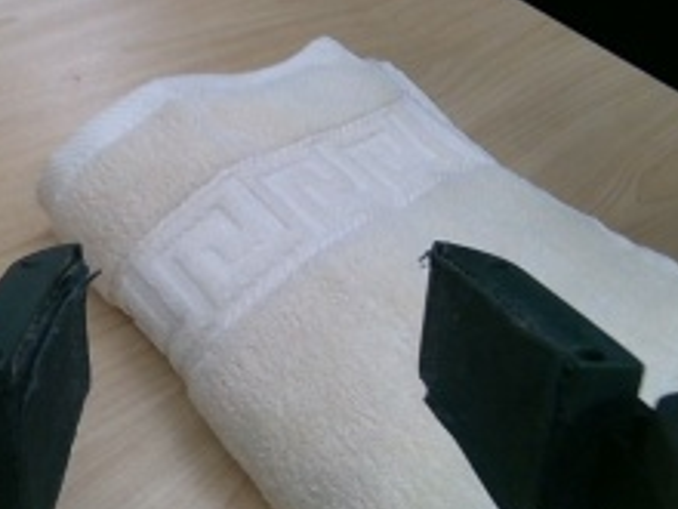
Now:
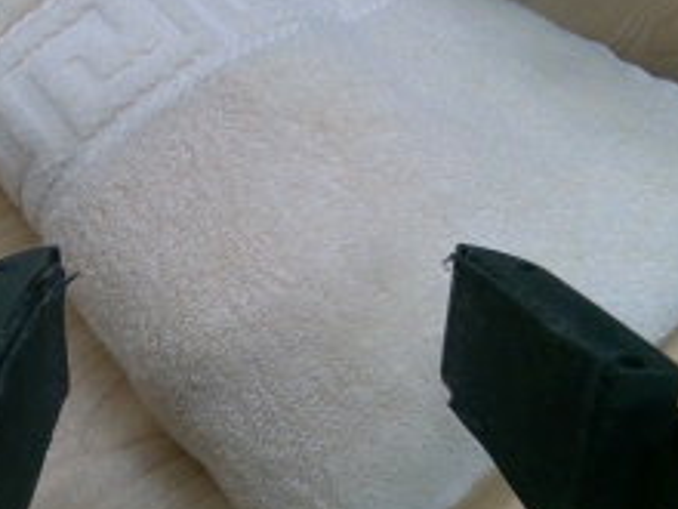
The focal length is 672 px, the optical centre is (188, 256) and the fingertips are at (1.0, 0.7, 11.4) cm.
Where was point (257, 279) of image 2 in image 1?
[354, 417]
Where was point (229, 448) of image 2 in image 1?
out of view
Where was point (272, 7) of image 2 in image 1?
[345, 201]
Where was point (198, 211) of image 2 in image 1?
[309, 366]
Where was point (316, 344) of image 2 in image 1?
[401, 466]
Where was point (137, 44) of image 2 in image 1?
[253, 237]
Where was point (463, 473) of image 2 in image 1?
out of view
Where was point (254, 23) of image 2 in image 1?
[334, 216]
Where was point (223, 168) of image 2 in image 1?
[324, 334]
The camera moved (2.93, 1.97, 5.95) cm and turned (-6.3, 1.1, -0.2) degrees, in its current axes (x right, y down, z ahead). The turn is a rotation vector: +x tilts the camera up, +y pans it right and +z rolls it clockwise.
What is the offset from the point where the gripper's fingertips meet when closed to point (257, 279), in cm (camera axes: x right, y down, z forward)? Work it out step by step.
In image 1: (354, 417)
Lens distortion: small
Corrected for the turn = (354, 417) rotated by (6.3, -1.1, 0.2) degrees = (337, 341)
Shift in x = 337 - 257 = 80 px
Pixels from centre = 337 - 188 = 149 px
Depth = (focal length × move right - pixels from centre × move ahead) / shift = (672 × 2.93 - 149 × 5.95) / 80 = (1968.96 - 886.55) / 80 = 1082.41 / 80 = 13.5 cm
Right of the camera = (x - centre x) × depth / focal length = (257 - 188) × 13.5 / 672 = 1.4 cm
Down from the camera = (y - centre y) × depth / focal length = (279 - 256) × 13.5 / 672 = 0.5 cm
Offset = (right, down, depth) - fingertips = (1.4, 0.5, 13.5) - (1.0, 0.7, 11.4) = (0.4, -0.2, 2.1) cm
Between the fingers? no
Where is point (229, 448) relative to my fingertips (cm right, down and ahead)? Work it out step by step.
In image 1: out of view, so can't triangulate
Depth ≈ 12.7 cm
Right of the camera = (x - centre x) × depth / focal length = (229 - 188) × 12.7 / 672 = 0.8 cm
Down from the camera = (y - centre y) × depth / focal length = (448 - 256) × 12.7 / 672 = 3.6 cm
Offset = (right, down, depth) - fingertips = (0.8, 3.6, 12.7) - (1.0, 0.7, 11.4) = (-0.2, 2.9, 1.3) cm
Between the fingers? no
